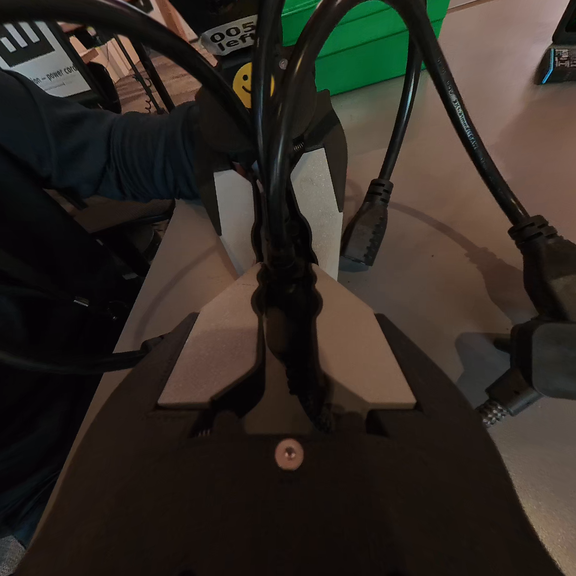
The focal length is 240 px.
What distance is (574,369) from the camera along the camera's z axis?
0.100 meters

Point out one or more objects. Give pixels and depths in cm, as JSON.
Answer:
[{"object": "loose black connector", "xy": [364, 230], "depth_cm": 17.9}, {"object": "green box", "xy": [367, 40], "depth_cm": 31.8}]

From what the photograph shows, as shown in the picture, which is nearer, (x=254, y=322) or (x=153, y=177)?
(x=254, y=322)

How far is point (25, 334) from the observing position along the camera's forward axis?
258mm

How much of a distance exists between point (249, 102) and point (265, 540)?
192mm

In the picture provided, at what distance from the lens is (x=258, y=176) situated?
17.1 centimetres

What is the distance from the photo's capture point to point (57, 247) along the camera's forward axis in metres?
0.317

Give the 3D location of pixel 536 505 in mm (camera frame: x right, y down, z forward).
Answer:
(113, 99, 110)

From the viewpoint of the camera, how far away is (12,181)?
274 millimetres

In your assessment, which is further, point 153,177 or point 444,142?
point 153,177

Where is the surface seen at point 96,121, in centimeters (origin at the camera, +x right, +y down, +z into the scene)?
(-24.0, -20.9, 30.2)

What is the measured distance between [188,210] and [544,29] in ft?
1.799

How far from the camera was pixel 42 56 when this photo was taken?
496 mm

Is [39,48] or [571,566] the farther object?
[39,48]

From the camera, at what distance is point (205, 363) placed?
74 mm

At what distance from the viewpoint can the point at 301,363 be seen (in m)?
0.137

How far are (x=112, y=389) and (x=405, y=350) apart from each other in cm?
21.8

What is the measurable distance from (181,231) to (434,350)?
0.274 meters
